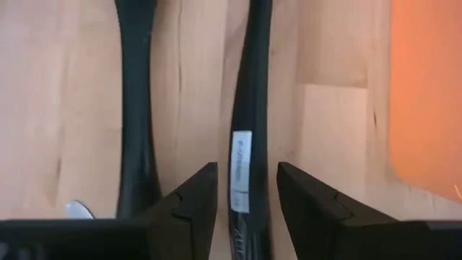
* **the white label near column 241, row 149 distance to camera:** 11.1 cm
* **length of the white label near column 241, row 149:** 3.8 cm
